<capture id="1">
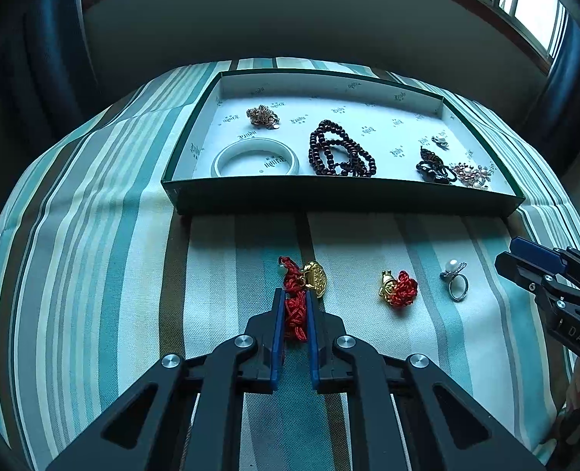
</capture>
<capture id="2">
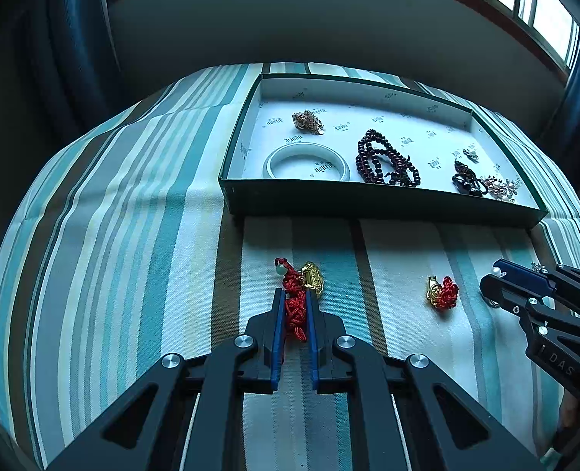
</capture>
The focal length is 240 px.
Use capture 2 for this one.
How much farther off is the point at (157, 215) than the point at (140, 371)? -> 2.5 inches
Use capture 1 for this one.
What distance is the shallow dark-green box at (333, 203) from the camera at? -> 6.2 inches
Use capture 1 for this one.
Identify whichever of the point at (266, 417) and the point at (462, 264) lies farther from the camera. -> the point at (462, 264)
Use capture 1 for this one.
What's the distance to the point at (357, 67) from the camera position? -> 16.3 inches
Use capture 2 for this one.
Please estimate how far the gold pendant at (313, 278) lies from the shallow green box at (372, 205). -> 2.6 inches
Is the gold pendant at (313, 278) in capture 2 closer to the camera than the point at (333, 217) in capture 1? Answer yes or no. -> yes
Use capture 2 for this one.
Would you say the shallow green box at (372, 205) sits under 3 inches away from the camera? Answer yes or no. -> no
